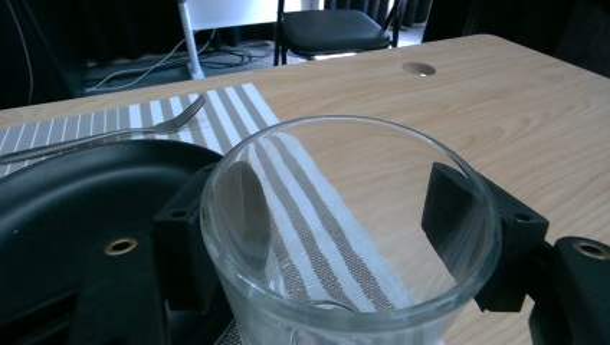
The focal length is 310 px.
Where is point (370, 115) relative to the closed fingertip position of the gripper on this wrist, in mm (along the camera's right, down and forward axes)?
(66, -74, 248)

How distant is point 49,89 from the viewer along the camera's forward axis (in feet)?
4.208

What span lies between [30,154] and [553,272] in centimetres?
38.1

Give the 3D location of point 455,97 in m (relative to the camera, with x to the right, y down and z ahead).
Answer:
(0.193, -0.098, 0.400)

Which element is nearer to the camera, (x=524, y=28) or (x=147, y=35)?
(x=524, y=28)

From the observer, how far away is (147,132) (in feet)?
1.051

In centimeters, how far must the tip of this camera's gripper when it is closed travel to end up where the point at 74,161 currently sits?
23.6

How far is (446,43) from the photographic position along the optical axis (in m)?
0.543

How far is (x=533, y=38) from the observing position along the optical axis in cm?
128.7

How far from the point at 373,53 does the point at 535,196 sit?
0.327m

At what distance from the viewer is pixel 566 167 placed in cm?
30.0

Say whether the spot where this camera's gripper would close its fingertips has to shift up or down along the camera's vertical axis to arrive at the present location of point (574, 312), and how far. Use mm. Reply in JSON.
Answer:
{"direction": "down", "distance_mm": 17}

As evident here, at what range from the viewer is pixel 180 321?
0.177 meters

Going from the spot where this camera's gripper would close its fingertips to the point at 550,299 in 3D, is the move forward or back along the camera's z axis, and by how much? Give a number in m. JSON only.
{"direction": "back", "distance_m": 0.049}

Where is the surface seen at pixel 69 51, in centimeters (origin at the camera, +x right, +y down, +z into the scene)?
(-112.1, -58.1, 147.4)

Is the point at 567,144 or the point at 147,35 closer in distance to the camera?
the point at 567,144

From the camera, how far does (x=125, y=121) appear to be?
340mm

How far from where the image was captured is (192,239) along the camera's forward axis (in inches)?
2.78

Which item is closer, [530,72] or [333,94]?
[333,94]

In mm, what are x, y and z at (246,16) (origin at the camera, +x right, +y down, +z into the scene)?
(-310, -831, 1652)

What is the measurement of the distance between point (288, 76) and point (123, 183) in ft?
0.847

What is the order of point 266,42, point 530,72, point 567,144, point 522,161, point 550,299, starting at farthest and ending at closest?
point 266,42
point 530,72
point 567,144
point 522,161
point 550,299

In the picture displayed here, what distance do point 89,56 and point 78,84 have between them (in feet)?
1.231

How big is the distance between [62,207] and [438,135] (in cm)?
34.6

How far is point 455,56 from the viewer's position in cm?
50.0

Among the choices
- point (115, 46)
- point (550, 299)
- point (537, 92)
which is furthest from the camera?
point (115, 46)

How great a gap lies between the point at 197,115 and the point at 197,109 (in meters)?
0.020
